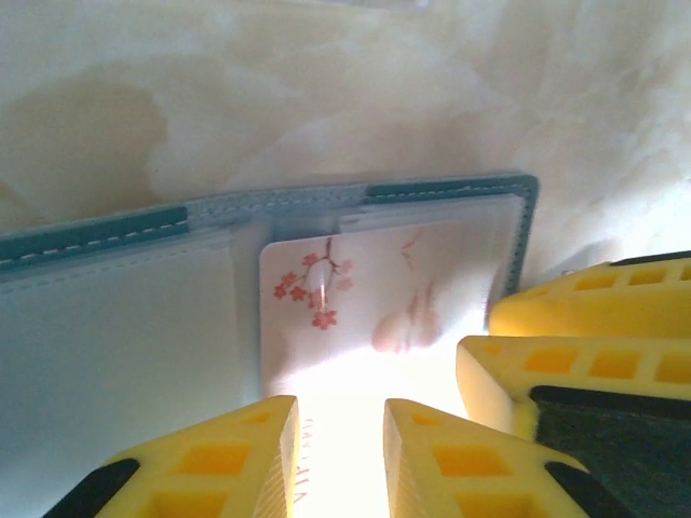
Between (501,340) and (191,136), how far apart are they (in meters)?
0.083

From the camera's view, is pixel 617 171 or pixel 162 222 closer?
pixel 162 222

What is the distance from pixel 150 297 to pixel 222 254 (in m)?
0.017

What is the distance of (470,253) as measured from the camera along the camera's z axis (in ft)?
0.409

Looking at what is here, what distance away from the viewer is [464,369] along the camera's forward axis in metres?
0.108

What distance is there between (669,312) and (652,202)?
86 mm

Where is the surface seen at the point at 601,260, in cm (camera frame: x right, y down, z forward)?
(10.2, -0.1, 16.3)

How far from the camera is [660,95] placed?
0.453 ft

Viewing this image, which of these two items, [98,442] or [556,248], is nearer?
[98,442]

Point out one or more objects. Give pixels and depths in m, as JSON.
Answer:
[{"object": "white credit card", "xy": [367, 303], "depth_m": 0.114}]

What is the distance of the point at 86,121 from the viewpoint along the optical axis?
2.84 inches

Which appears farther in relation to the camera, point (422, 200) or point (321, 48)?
point (422, 200)

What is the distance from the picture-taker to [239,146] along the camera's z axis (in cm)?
8.5

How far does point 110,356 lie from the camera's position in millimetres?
90

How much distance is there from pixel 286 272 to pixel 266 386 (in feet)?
0.105

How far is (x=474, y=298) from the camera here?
13.3 cm

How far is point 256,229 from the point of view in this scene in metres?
0.094

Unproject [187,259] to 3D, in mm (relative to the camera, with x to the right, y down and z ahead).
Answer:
(-32, -1, 89)
